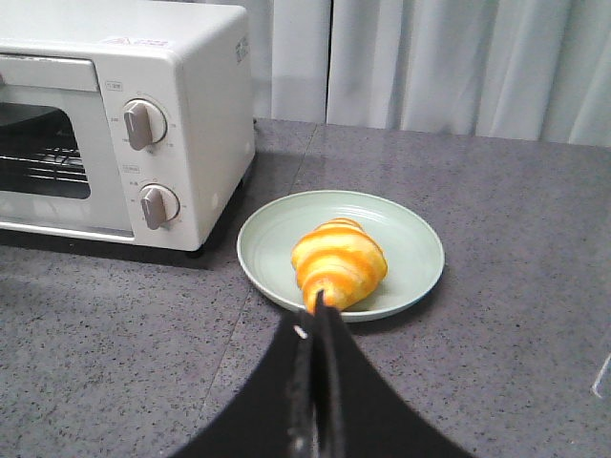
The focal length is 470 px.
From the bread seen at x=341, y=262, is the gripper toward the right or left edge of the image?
Left

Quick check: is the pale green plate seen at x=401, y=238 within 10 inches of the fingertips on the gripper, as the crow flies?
No

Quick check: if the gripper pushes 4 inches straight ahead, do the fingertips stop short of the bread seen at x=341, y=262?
Yes

